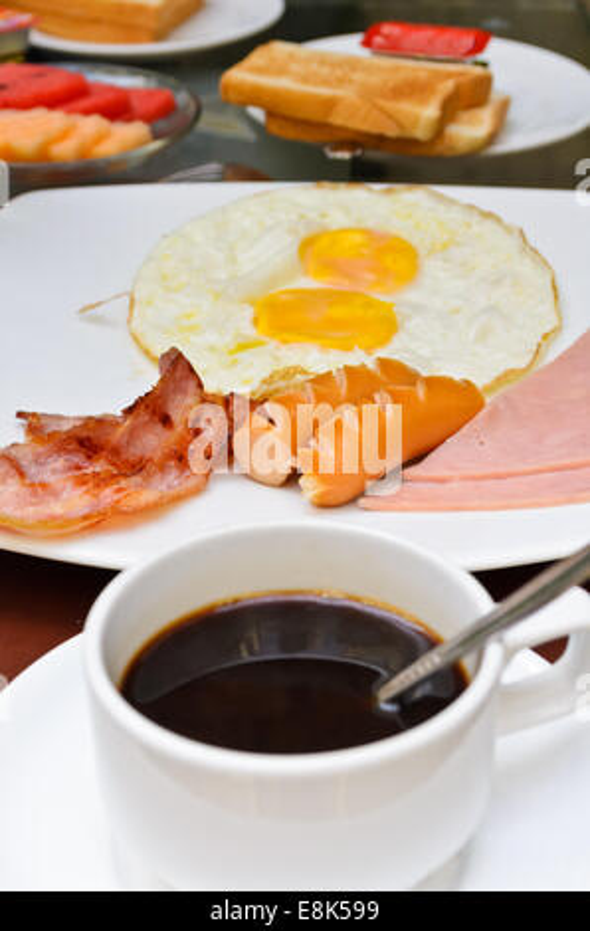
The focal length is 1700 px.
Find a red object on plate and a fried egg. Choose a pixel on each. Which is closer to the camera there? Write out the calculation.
Red object on plate: at (424, 40), depth: about 75.4 cm
Fried egg: at (343, 288), depth: about 56.5 cm
Depths: 56.5 < 75.4
Answer: fried egg
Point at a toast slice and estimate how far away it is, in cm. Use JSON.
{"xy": [355, 90], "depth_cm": 68.2}
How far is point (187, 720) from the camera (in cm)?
35.3
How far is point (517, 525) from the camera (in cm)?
44.3
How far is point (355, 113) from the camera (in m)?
0.67
